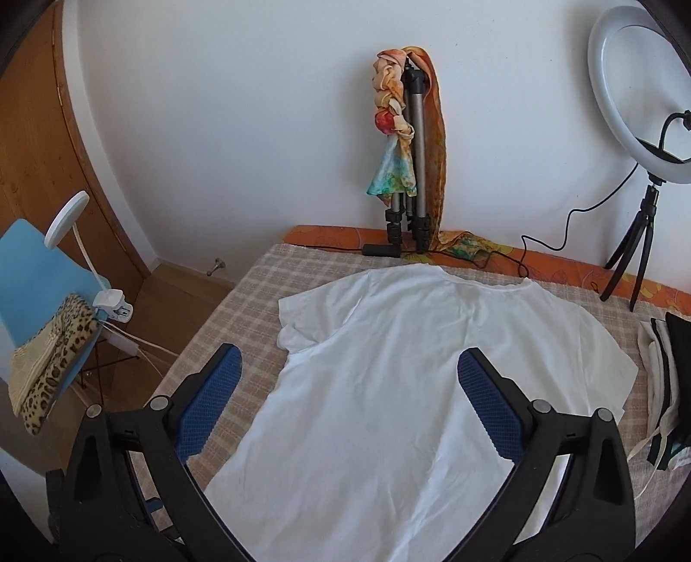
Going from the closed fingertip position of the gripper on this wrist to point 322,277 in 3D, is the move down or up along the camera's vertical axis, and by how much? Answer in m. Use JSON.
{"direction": "up", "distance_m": 0.031}

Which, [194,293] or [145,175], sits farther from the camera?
[194,293]

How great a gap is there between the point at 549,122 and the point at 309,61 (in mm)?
377

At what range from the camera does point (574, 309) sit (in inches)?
11.38

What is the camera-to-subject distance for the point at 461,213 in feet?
1.35

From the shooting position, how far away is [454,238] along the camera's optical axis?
43.3 cm

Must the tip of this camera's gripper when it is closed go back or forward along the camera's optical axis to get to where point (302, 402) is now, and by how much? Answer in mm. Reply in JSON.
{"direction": "forward", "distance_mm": 156}

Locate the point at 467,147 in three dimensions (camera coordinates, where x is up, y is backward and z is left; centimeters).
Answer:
(18.7, -33.2, -17.8)

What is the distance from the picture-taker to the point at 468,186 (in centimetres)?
37.3

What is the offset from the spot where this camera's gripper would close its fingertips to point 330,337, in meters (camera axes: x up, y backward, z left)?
(-0.047, -0.218, 0.022)

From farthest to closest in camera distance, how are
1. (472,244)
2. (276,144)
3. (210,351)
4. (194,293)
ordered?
(194,293)
(276,144)
(472,244)
(210,351)

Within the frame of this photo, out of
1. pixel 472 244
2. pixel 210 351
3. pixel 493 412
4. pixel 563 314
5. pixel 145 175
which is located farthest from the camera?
pixel 145 175

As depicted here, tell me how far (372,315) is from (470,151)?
0.28m

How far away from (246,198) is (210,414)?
63.5 centimetres

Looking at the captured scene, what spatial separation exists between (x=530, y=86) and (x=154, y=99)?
0.88m

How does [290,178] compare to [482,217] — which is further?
[290,178]

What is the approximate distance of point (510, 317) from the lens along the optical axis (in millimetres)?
313

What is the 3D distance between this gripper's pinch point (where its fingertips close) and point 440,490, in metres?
0.20

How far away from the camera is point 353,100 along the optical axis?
1.169 ft

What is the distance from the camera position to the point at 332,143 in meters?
0.43

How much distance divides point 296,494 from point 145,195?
1.22 meters

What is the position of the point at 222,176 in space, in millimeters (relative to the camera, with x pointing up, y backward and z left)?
(253, -605, 321)

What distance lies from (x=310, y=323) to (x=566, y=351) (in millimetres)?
364

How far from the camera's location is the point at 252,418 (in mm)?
278

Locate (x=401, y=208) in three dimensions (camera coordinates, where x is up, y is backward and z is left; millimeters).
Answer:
(103, -406, -86)

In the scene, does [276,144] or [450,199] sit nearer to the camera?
[450,199]

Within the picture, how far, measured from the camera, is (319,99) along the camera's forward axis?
0.38m
